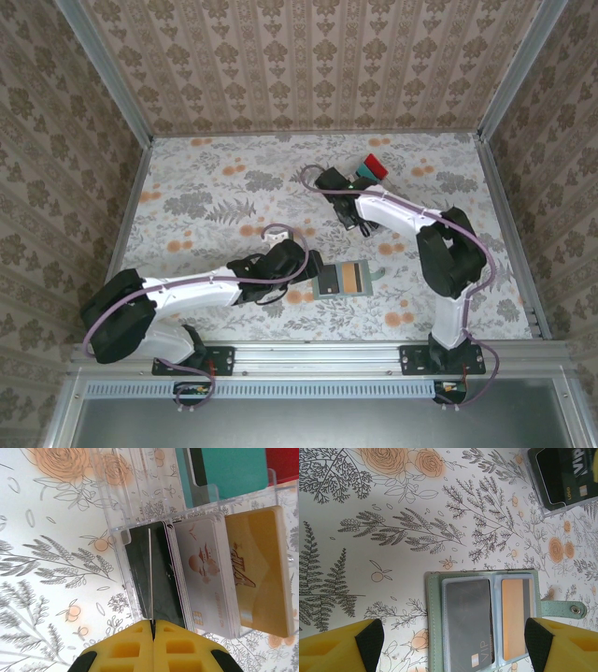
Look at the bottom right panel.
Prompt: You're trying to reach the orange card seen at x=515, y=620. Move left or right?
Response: right

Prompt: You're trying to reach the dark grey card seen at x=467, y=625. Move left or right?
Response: right

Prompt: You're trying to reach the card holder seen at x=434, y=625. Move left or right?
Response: left

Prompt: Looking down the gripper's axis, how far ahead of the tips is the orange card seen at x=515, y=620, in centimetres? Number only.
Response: 8.4

